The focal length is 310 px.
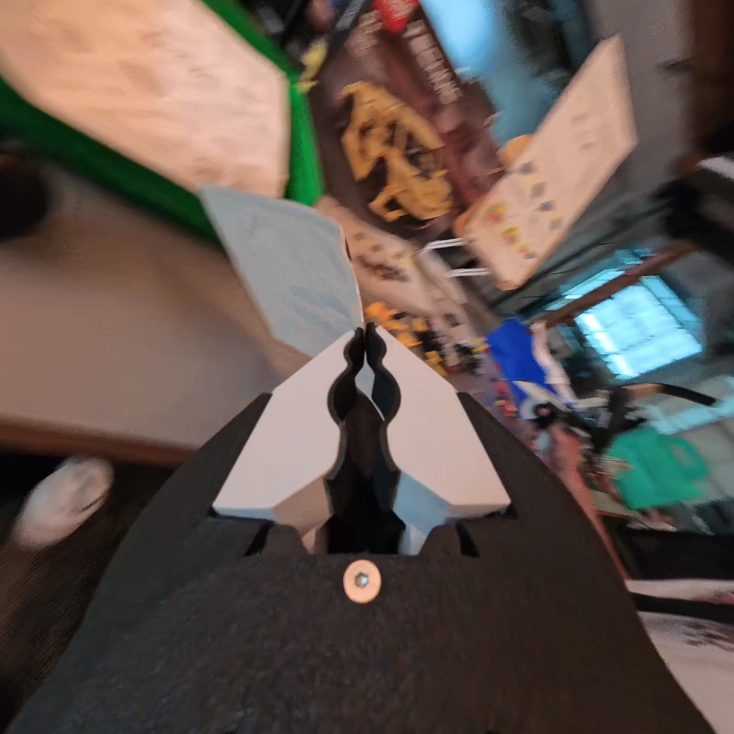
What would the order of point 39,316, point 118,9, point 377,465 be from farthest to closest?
point 118,9, point 39,316, point 377,465

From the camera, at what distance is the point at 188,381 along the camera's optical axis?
0.686 ft

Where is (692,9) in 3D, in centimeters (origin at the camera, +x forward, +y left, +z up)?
(288.8, -304.9, 335.4)

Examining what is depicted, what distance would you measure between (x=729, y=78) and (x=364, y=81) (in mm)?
5527

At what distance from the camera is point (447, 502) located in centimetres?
6.5

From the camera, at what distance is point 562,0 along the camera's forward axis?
3.331m

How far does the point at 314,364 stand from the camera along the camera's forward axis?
4.30 inches

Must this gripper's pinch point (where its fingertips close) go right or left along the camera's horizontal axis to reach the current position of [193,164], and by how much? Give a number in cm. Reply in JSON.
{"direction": "left", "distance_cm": 12.5}

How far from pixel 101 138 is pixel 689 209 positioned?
4.589 feet

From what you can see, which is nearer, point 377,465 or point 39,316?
point 377,465

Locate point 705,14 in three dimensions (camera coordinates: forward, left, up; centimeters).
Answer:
(287.3, -315.5, 329.0)

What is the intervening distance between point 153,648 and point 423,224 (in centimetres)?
72.4

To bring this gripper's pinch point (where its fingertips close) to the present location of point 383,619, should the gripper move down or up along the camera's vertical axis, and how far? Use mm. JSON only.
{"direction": "down", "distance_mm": 52}

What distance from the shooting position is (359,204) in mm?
580

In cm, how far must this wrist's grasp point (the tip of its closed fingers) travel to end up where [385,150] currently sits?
49.6

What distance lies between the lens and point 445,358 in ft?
1.779

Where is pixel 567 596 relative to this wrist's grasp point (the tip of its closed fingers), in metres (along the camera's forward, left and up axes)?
(-0.102, -0.033, -0.053)

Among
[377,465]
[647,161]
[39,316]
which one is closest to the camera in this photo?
[377,465]

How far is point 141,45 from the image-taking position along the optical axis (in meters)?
0.231

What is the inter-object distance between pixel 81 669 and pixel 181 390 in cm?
18.2

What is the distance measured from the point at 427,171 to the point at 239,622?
2.169ft

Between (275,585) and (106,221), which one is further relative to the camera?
(106,221)

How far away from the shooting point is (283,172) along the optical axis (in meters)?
0.270

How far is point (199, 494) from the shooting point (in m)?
0.067

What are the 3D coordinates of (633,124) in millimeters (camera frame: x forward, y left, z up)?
(3835, -3316, 3016)

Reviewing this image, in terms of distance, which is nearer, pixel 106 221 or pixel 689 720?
pixel 689 720

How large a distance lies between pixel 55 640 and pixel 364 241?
2.913 feet
